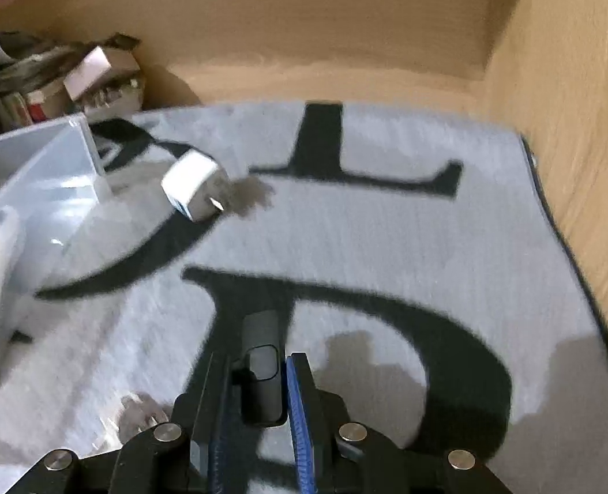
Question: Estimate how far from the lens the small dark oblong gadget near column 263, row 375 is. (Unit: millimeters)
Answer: about 116 mm

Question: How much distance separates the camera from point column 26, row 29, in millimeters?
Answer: about 336 mm

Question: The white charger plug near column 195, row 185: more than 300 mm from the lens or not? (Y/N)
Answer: N

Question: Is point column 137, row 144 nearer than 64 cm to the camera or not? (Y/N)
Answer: Y

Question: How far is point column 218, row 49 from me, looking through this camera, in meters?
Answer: about 0.383 m

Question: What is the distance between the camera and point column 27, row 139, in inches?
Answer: about 9.0 in

